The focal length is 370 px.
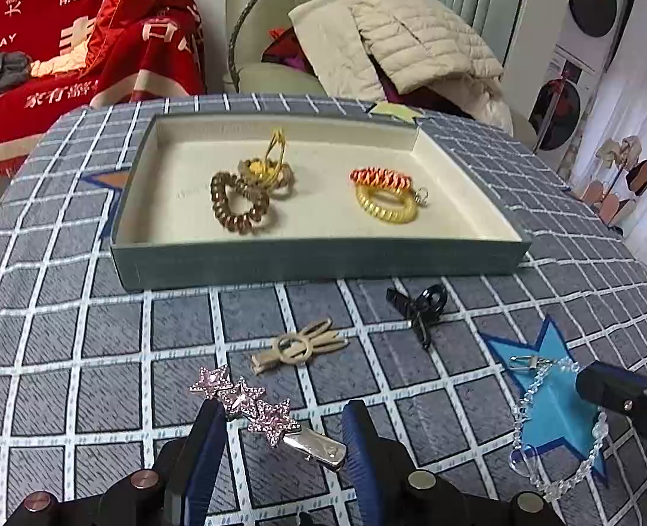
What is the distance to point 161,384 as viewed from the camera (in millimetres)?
158

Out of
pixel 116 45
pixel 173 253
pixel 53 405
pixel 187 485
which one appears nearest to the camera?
pixel 187 485

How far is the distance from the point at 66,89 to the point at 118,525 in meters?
1.139

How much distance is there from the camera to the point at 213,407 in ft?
0.339

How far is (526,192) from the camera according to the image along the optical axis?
426mm

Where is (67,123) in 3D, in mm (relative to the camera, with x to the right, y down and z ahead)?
(-320, -196, 369)

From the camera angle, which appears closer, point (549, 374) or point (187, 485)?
point (187, 485)

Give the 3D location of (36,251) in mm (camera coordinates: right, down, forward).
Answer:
(-204, -16, 205)

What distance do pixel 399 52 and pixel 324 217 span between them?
0.619 metres

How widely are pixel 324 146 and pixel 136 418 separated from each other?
0.321m

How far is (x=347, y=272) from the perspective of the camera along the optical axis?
0.758 ft

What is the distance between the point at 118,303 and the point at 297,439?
0.446ft

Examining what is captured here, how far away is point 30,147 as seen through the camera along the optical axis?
757 millimetres

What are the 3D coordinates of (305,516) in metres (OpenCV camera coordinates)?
(-0.005, 0.104, 0.127)

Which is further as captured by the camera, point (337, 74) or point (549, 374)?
point (337, 74)

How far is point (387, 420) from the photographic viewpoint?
0.168m

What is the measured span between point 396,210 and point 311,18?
0.793 metres

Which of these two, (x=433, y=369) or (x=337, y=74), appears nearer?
(x=433, y=369)

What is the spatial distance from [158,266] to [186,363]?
0.057 meters

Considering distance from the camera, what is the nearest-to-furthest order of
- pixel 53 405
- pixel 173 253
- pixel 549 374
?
pixel 53 405 → pixel 173 253 → pixel 549 374

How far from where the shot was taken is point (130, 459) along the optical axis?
12.8cm

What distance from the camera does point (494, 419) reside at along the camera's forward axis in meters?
0.177

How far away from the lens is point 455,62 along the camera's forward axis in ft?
2.251
